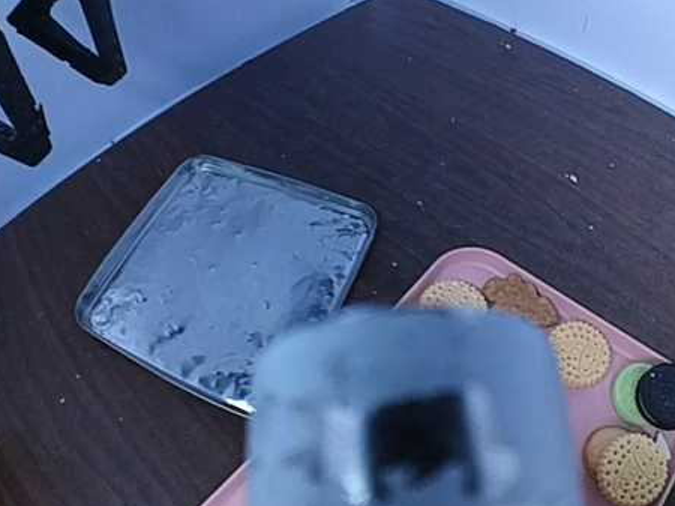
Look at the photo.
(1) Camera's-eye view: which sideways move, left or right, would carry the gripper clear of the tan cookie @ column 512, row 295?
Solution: left
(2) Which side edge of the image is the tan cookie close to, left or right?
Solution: right
